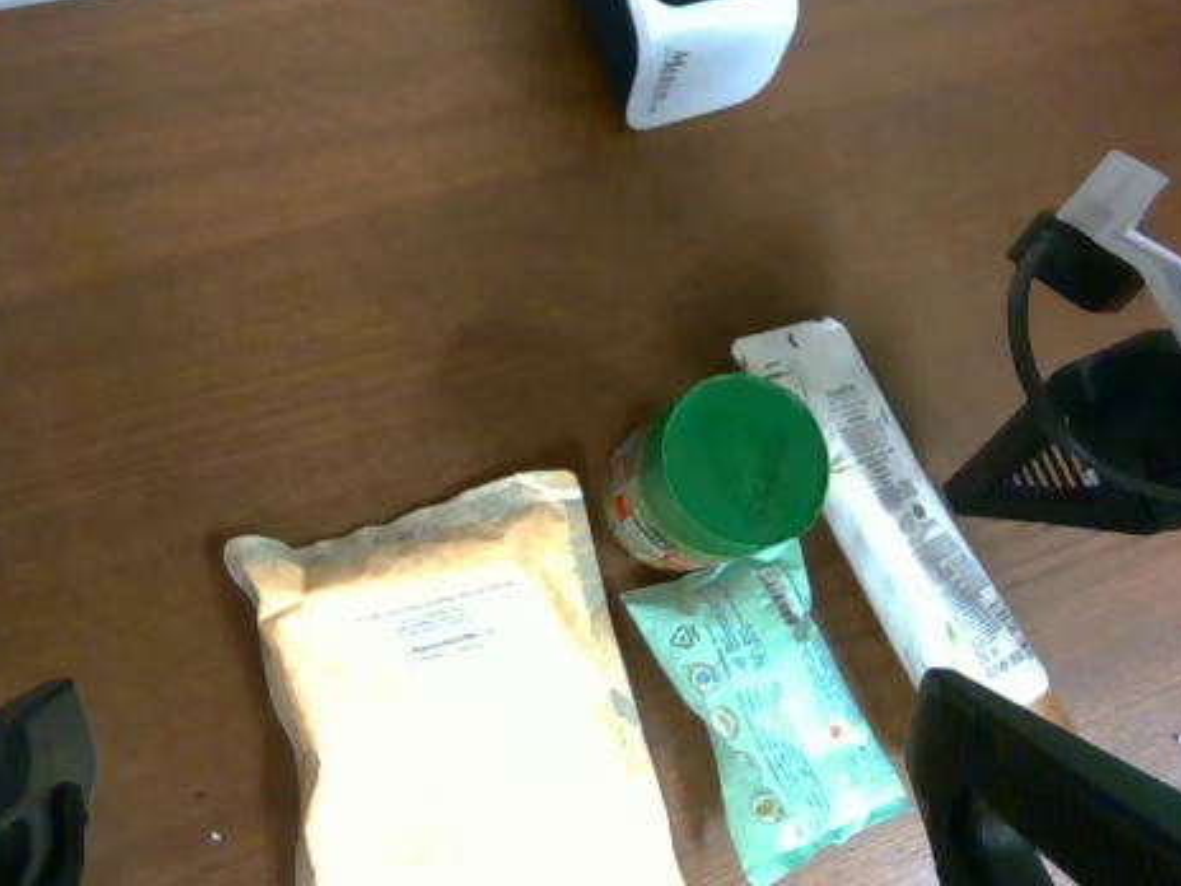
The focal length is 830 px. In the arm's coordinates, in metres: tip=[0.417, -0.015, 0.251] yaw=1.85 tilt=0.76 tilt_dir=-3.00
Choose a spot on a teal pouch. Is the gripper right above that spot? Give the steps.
Teal pouch: at (813, 787)
Where the gripper would land: (420, 691)
Gap right in the picture ≈ 0.154 m
Gap up in the picture ≈ -0.035 m
Picture right, in the arm's axes = (cos(yaw), sin(yaw)) = (cos(1.85), sin(1.85)) = (-0.276, 0.961)
Picture up, in the arm's axes = (-sin(yaw), cos(yaw)) = (-0.961, -0.276)
Move = gap right × picture right + gap up × picture up = 0.154 × (-0.276, 0.961) + (-0.035) × (-0.961, -0.276) = (-0.009, 0.158) m
Target = tip + move = (0.417, -0.015) + (-0.009, 0.158) = (0.408, 0.143) m
Distance to move = √((-0.009)² + 0.158²) = 0.158 m
Lined up (within 0.02 m)? 0.158 ≥ 0.02, so no
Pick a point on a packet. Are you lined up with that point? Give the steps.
Packet: at (444, 660)
Where the gripper would land: (420, 691)
Gap right in the picture ≈ 0.010 m
Gap up in the picture ≈ 0.012 m
Picture right, in the arm's axes = (cos(yaw), sin(yaw)) = (cos(1.85), sin(1.85)) = (-0.276, 0.961)
Picture up, in the arm's axes = (-sin(yaw), cos(yaw)) = (-0.961, -0.276)
Move = gap right × picture right + gap up × picture up = 0.010 × (-0.276, 0.961) + 0.012 × (-0.961, -0.276) = (-0.014, 0.006) m
Target = tip + move = (0.417, -0.015) + (-0.014, 0.006) = (0.403, -0.009) m
Distance to move = √((-0.014)² + 0.006²) = 0.015 m
Lined up (within 0.02 m)? 0.015 < 0.02, so yes
